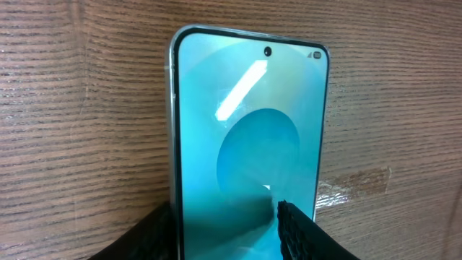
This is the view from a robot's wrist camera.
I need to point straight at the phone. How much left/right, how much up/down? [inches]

Right: 0 inches and up: 2 inches

